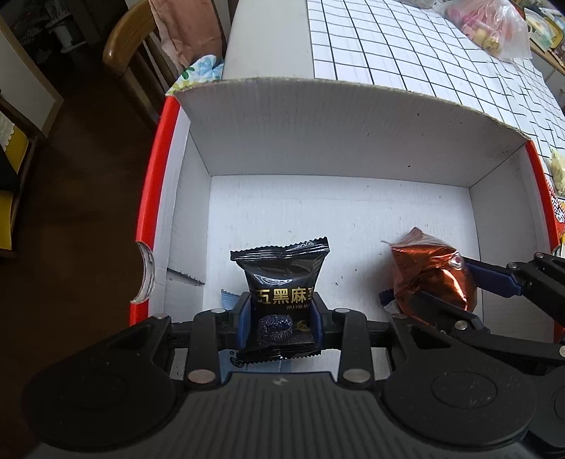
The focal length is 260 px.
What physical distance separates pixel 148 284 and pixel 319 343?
0.083 metres

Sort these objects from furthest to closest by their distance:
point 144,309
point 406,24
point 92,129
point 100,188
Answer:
point 92,129 > point 100,188 > point 406,24 > point 144,309

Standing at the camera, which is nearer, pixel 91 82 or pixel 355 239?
pixel 355 239

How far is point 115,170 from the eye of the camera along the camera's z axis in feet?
3.476

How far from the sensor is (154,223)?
0.386ft

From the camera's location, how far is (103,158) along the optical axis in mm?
1079

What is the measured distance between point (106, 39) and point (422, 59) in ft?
8.166

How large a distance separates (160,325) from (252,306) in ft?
0.186

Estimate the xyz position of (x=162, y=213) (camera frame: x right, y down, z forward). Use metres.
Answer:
(-0.059, -0.011, 0.125)

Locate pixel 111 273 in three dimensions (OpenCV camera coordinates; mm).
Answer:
(-696, 160, 929)

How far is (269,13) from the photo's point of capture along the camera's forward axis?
1.035 ft

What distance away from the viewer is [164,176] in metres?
0.127

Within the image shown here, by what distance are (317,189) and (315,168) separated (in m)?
0.019

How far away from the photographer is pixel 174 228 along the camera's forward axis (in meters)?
0.146

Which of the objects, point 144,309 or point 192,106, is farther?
point 192,106

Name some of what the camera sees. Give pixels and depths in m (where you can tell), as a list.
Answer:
- open white cardboard box [339,141]: 0.184 m
- black snack packet [282,282]: 0.133 m
- light blue wrapper [229,300]

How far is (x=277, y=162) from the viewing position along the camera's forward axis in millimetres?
214

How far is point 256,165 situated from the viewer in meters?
0.217
